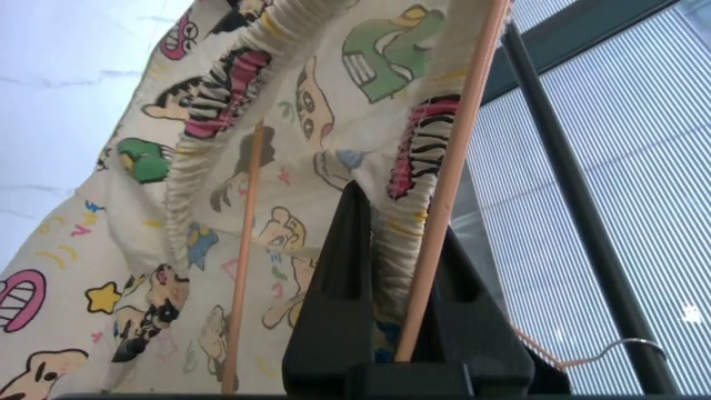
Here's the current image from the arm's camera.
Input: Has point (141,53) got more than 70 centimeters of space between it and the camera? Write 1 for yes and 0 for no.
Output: 1
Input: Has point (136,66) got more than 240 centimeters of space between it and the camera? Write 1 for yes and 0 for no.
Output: 0
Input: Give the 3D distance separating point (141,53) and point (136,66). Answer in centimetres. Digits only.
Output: 7
